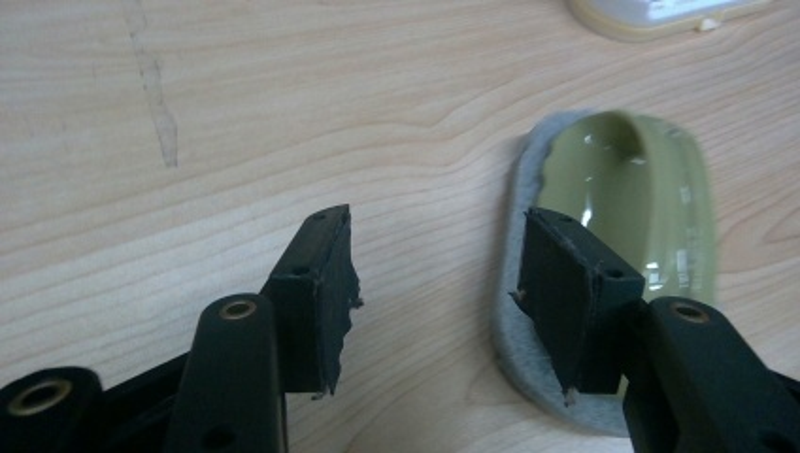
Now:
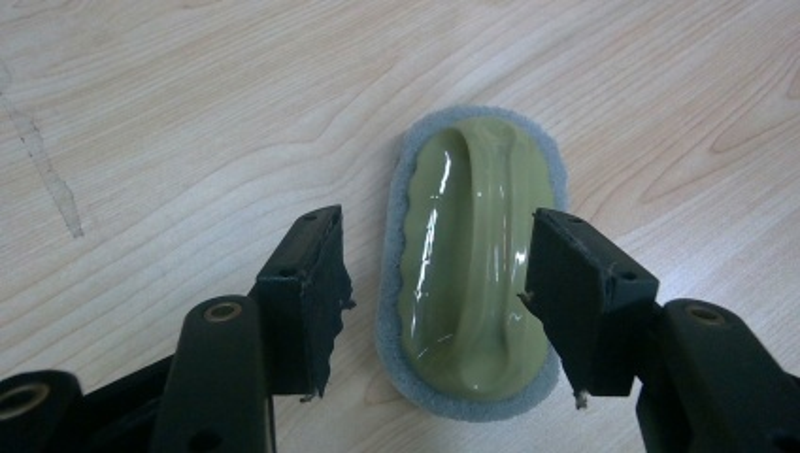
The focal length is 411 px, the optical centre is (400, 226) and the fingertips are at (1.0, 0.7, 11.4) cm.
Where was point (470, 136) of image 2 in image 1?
[630, 114]
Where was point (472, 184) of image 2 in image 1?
[649, 162]
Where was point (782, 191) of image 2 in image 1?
out of view
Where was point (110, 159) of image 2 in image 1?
[223, 104]
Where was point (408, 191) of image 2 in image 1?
[542, 172]
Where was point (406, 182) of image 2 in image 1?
[539, 163]
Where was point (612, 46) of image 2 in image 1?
[718, 102]
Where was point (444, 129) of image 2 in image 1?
[583, 118]
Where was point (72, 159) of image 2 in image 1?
[185, 98]
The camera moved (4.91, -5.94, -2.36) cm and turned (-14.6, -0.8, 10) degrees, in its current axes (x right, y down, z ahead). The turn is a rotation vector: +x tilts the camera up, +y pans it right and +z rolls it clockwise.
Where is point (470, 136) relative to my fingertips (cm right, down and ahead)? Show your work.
Same point in image 1: (630, 114)
Lens distortion: small
Corrected for the turn = (630, 114) rotated by (14.6, 0.8, -10) degrees = (632, -57)
Parallax in y = -57 - 136 = -193 px
Pixels from centre = -57 - 226 = -283 px
Depth = (focal length × move down - pixels from centre × move ahead) / parallax = (411 × (-5.94) - (-283) × (-2.36)) / (-193) = (-2441.34 - 667.88) / (-193) = -3109.22 / (-193) = 16.1 cm
Right of the camera = (x - centre x) × depth / focal length = (470 - 400) × 16.1 / 411 = 2.7 cm
Down from the camera = (y - centre y) × depth / focal length = (136 - 226) × 16.1 / 411 = -3.5 cm
Offset = (right, down, depth) - fingertips = (2.7, -3.5, 16.1) - (1.0, 0.7, 11.4) = (1.7, -4.2, 4.7) cm
Would the fingertips close on that exact spot? no
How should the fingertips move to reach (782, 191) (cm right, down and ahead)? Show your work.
Same point in image 1: out of view, so can't triangulate
Estimated depth ≈ 20.7 cm
Right of the camera ≈ 19.4 cm
Down from the camera ≈ -1.8 cm
Offset = (right, down, depth) - fingertips = (19.4, -1.8, 20.7) - (1.0, 0.7, 11.4) = (18.4, -2.5, 9.3) cm
Would the fingertips close on that exact spot? no
